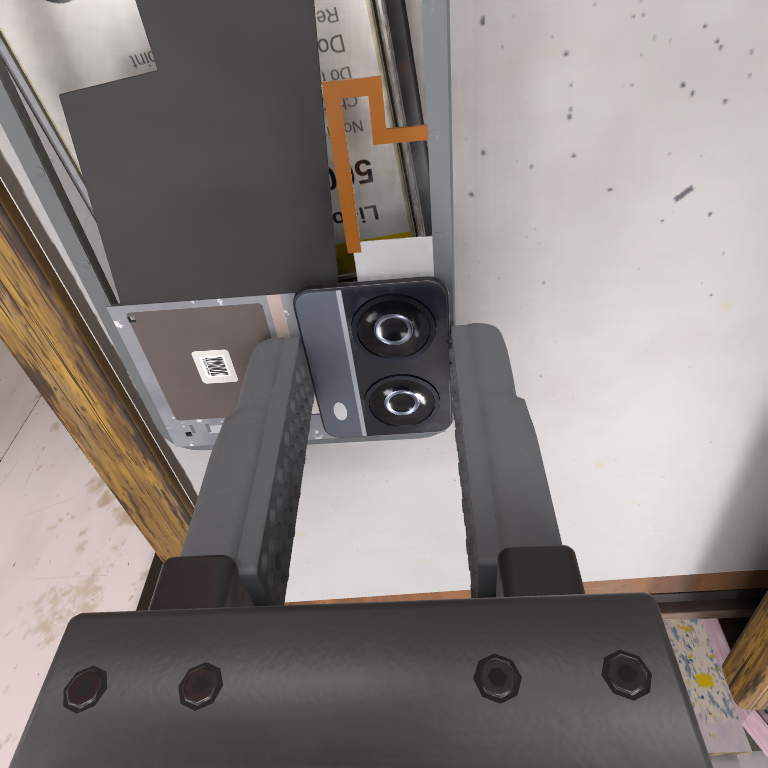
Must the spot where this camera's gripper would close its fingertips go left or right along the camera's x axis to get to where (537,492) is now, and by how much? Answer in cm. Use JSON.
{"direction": "right", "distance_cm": 2.4}

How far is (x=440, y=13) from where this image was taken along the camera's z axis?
0.086 metres

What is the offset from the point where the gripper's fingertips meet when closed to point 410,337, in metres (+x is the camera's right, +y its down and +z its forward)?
(0.007, -0.004, -0.007)

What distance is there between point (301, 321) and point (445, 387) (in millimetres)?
35

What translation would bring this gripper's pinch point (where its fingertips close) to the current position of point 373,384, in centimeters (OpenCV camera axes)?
(-0.1, 0.5, 0.2)

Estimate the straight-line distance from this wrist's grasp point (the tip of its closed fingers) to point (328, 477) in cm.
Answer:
7.6

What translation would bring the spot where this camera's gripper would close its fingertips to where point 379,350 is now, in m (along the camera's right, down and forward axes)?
(0.000, -0.002, -0.005)

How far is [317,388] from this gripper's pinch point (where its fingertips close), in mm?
16

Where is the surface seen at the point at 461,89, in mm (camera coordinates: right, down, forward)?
(15, -56, 114)

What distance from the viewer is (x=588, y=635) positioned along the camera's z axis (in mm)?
64

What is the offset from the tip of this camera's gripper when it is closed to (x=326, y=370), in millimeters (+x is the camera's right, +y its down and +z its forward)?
(-11, 2, -1)

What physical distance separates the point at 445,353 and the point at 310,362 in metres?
0.029

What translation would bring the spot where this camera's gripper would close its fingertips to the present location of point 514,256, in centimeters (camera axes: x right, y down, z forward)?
(3.1, -2.4, 0.8)

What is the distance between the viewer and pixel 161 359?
0.131 m

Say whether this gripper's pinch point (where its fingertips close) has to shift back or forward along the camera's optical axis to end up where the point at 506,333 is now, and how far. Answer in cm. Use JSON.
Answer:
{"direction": "forward", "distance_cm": 2.3}

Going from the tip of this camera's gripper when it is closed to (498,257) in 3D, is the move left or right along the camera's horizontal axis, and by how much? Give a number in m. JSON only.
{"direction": "right", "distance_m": 0.028}

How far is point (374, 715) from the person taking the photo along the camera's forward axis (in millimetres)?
60

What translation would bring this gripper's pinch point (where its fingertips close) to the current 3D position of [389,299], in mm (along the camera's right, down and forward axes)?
(2, -11, -14)

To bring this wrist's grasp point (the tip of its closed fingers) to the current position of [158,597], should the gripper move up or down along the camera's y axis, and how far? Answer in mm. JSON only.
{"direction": "down", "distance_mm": 34}

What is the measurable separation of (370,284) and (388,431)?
0.041m
